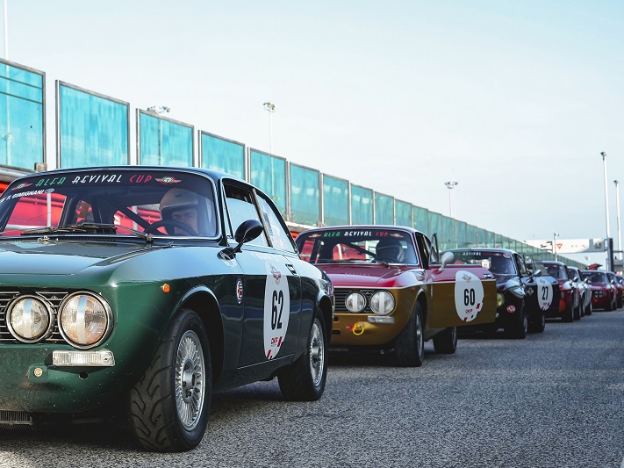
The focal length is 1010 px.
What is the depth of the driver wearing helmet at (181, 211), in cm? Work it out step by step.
Endpoints: (177, 188), (177, 235)
True size ≈ 28.6 cm
Size in pixels = 235 - 188 = 47 px
Distance from the camera = focal length × true size / size in pixels = 1010 × 28.6 / 47 = 614.6 cm
